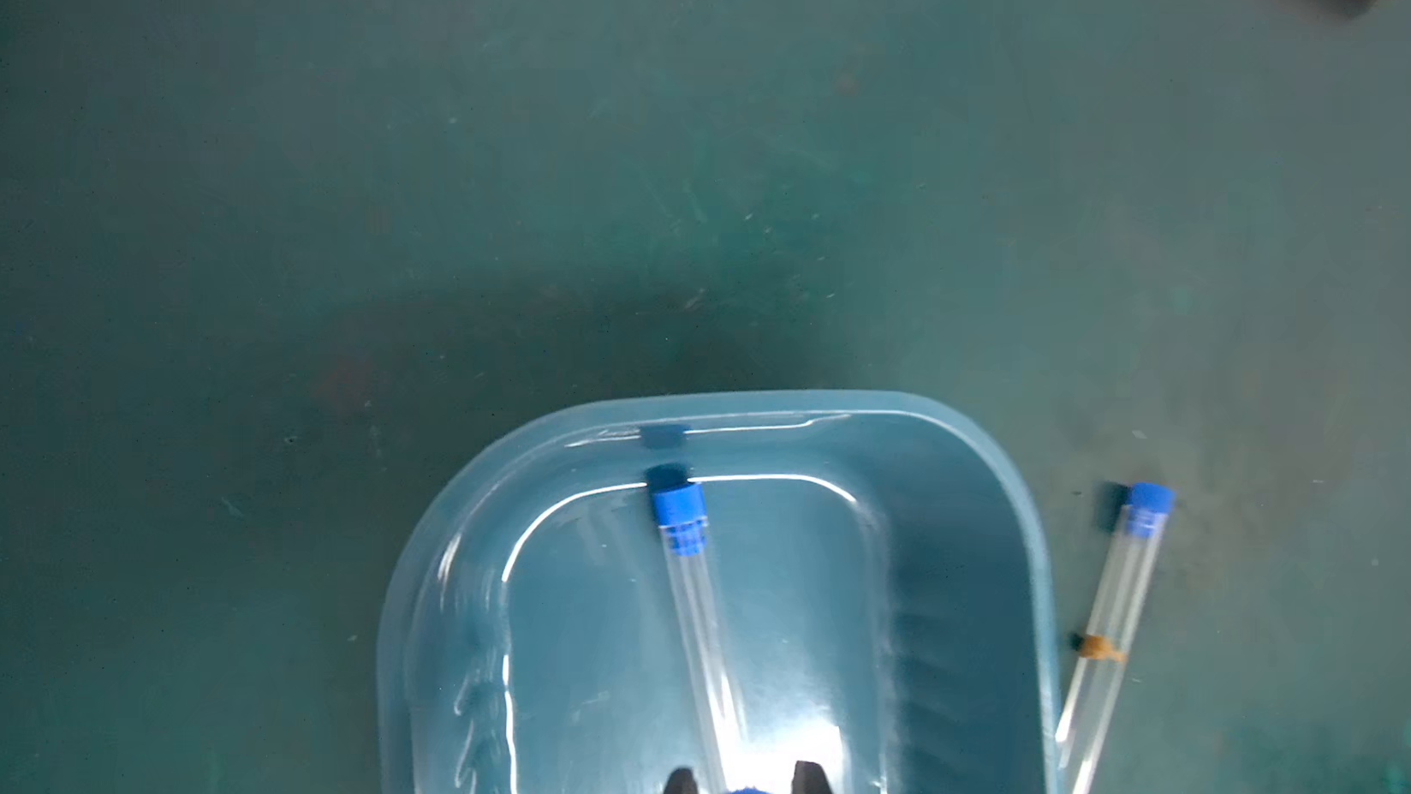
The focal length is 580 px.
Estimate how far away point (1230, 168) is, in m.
0.278
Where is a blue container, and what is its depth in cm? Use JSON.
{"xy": [877, 540], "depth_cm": 20.9}
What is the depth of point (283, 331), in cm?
15.9
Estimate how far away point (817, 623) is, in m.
0.204
